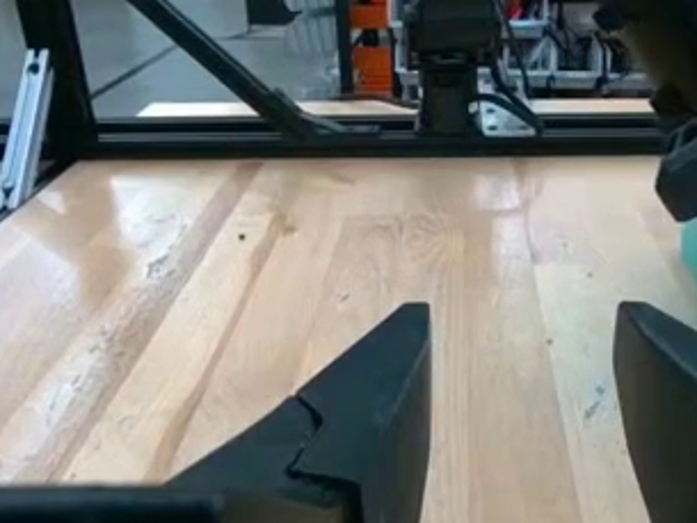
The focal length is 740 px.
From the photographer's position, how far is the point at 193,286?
20.48 inches

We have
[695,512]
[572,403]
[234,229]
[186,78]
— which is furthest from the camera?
[186,78]

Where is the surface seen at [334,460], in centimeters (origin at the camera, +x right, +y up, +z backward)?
(-0.1, -1.7, -6.5)

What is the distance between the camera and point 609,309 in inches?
17.78

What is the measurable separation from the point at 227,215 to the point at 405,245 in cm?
15.5

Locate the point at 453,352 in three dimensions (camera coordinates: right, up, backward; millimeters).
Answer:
(61, -52, -428)

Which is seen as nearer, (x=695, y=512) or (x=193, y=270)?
(x=695, y=512)

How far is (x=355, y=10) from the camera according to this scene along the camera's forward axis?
8.792 ft

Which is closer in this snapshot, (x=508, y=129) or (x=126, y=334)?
(x=126, y=334)

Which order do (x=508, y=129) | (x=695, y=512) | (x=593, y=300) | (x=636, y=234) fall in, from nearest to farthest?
(x=695, y=512) → (x=593, y=300) → (x=636, y=234) → (x=508, y=129)

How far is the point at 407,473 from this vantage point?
84 millimetres

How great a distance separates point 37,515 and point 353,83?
2.808m

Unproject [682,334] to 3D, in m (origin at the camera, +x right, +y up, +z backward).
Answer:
(0.041, -0.009, -0.089)

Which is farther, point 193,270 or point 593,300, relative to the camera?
point 193,270

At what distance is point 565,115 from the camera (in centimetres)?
74.7

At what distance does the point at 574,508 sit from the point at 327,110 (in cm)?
56.9

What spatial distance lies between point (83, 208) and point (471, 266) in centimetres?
33.5

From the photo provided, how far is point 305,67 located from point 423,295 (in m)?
2.849

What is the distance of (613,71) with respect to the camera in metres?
2.170

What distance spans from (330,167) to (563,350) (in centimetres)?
33.6

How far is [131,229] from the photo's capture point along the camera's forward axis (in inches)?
23.83

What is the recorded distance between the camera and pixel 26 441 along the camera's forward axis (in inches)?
15.60

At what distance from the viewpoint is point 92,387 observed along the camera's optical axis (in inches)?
16.89
